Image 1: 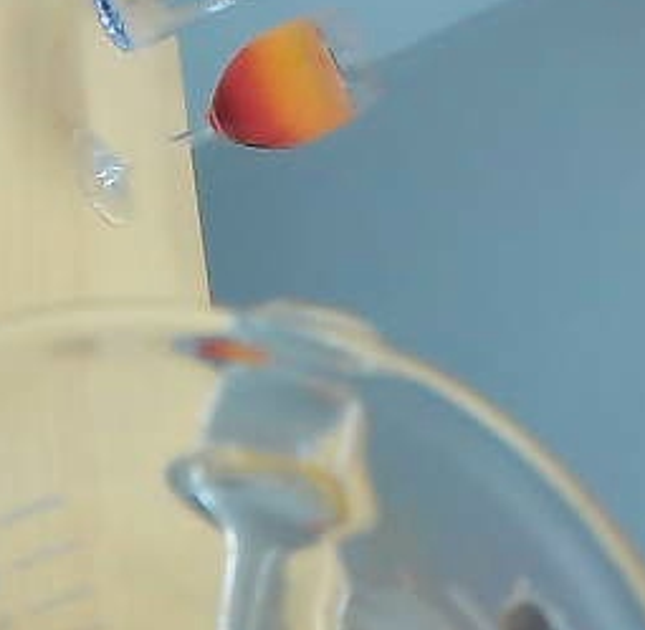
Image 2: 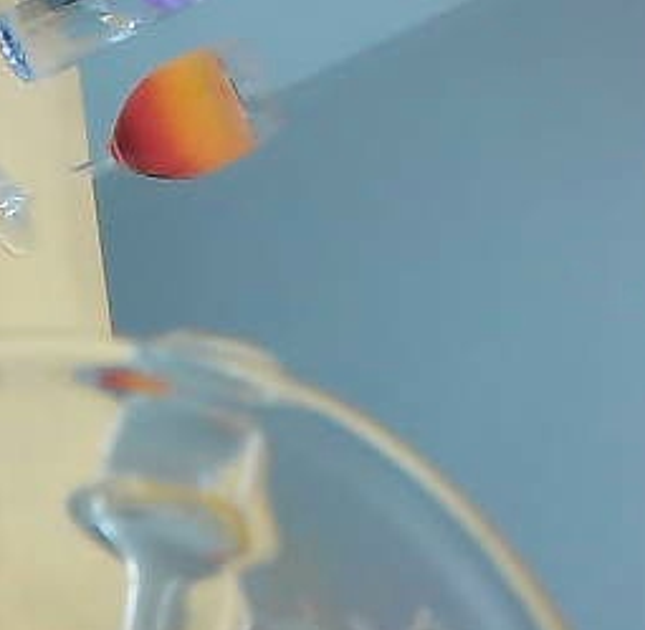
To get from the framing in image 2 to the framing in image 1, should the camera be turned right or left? Left
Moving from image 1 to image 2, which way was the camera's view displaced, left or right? Right
